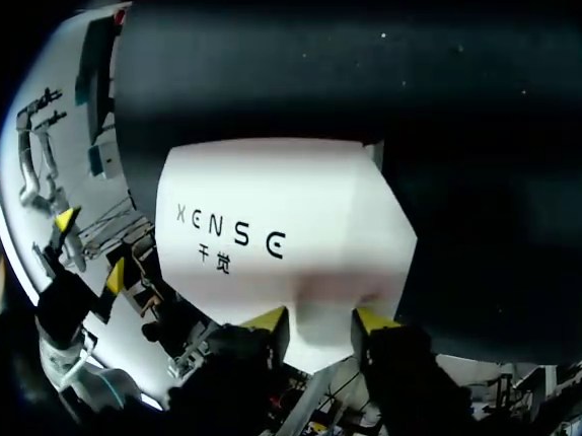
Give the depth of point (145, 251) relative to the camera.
207.6 centimetres

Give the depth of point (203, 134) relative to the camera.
21.6 centimetres

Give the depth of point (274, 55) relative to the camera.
13.2 centimetres

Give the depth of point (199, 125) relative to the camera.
21.4 centimetres

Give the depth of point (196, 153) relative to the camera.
17.1 centimetres

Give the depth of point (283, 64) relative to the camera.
13.2 centimetres

